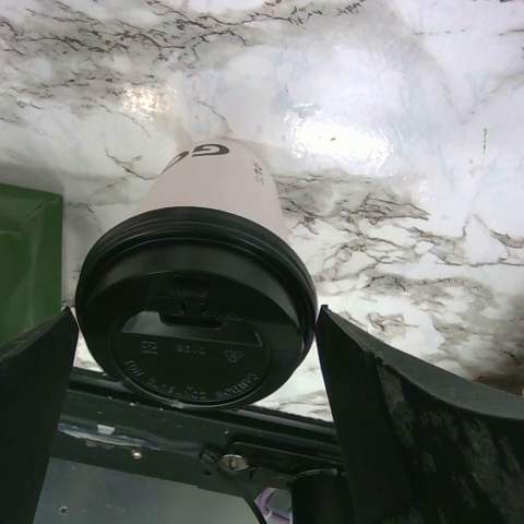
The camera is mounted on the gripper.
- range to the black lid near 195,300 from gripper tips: 0.017 meters
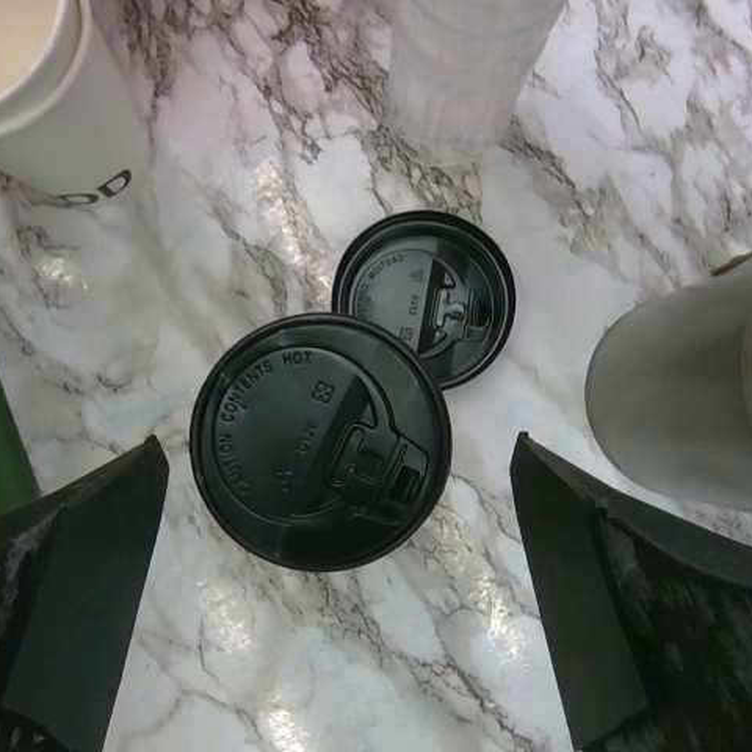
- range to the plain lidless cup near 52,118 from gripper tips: 0.181 meters
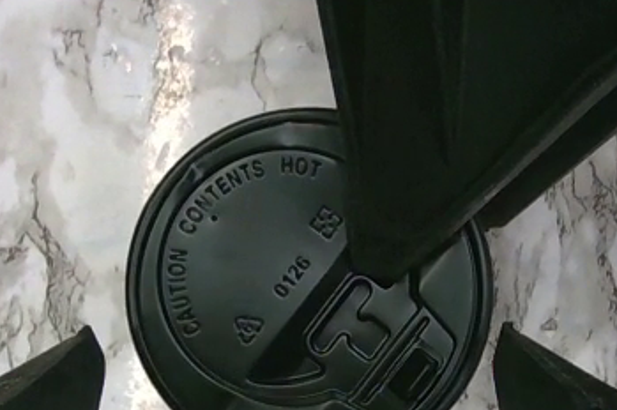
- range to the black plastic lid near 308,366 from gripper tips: 0.022 meters
